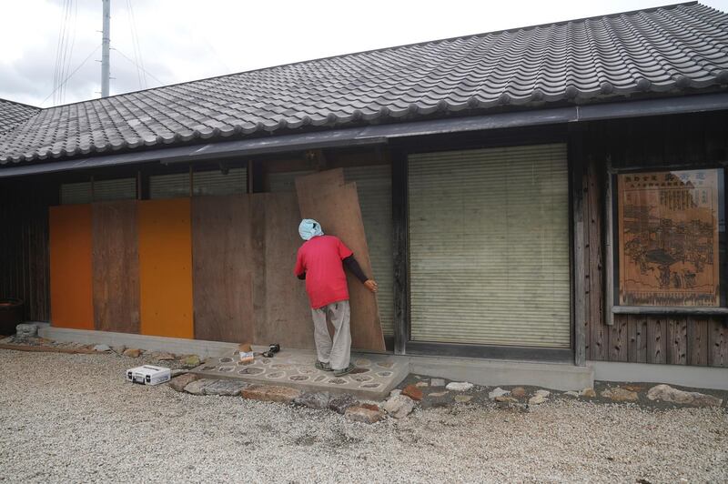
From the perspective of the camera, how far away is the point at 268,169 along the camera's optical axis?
24.0ft

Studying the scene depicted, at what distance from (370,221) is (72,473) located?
4.38m

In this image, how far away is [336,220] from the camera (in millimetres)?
6301

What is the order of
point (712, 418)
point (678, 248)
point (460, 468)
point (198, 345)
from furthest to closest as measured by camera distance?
point (198, 345)
point (678, 248)
point (712, 418)
point (460, 468)

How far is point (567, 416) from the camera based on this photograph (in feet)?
15.8

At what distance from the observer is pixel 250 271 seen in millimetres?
7230

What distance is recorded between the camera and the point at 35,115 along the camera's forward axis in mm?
12727

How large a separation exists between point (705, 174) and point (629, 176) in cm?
79

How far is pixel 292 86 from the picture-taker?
904 centimetres

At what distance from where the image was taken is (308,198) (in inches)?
256

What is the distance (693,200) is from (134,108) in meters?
10.3

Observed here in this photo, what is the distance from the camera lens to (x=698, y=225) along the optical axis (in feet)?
17.9

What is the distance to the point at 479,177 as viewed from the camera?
242 inches

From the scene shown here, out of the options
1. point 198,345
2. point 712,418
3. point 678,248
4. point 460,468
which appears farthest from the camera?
point 198,345

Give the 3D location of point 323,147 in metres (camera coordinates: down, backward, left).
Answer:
(-1.09, -5.45, 0.47)

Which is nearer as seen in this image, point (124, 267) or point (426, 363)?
point (426, 363)

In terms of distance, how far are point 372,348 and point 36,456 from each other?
3729mm

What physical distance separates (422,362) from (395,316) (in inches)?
27.8

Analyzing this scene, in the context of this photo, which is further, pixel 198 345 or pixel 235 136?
pixel 198 345

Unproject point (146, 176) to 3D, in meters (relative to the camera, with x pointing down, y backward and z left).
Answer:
(-1.13, -8.17, 3.78)

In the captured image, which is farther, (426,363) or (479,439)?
(426,363)

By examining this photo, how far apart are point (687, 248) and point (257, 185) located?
5789mm

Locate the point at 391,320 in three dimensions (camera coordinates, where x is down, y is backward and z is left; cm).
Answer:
(110, -657, -39)
